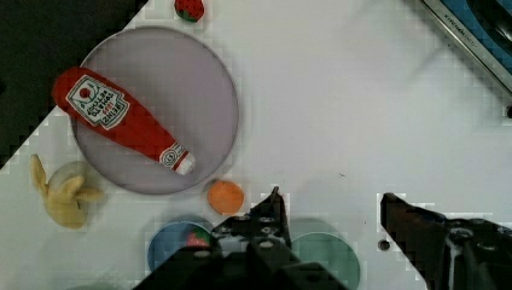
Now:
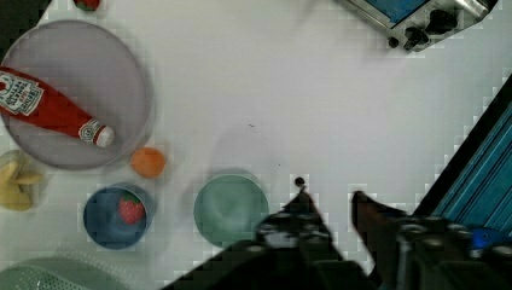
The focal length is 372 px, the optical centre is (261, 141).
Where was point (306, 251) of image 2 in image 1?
on the gripper
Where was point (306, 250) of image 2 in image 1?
on the gripper
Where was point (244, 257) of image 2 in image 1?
on the gripper
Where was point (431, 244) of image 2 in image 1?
on the gripper
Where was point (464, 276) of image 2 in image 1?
on the gripper
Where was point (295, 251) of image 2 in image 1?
on the gripper
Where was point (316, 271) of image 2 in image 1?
on the gripper
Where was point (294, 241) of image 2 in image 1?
on the gripper
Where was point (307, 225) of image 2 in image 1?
on the gripper
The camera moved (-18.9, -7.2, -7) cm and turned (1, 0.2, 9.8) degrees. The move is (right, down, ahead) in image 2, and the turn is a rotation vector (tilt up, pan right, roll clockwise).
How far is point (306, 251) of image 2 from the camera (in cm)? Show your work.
In image 1: it moves with the camera, so can't triangulate
Estimated depth ≈ 10.5 cm
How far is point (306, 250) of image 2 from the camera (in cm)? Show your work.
In image 1: it moves with the camera, so can't triangulate
Estimated depth ≈ 10.5 cm
